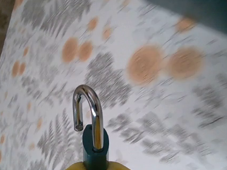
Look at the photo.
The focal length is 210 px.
From the surface at column 167, row 133, how far is the padlock near column 94, row 141? Tell me briefly.
Answer: Roughly 116 millimetres.
distance camera the padlock near column 94, row 141
Answer in a sentence.
Answer: Its depth is about 81 millimetres.
Where along the depth axis is the surface at column 166, row 77, counting from the camera? Tell me briefly.
Answer: Estimated at 195 millimetres.
What's the length of the vector from the surface at column 166, row 77 to the surface at column 162, row 59? Answer in a sentence.
Answer: That's roughly 19 millimetres.
How far does the surface at column 125, row 17 sit from the surface at column 177, row 14? Tell me briefly.
Answer: Somewhere around 69 millimetres.
Estimate the real-world distance between the surface at column 121, row 25 and the surface at column 207, row 169. Tell me briefly.
Answer: Estimated: 175 millimetres.
What's the distance to the surface at column 167, row 133 from the camera position? Answer in a sentence.
Answer: I'd say 182 millimetres.
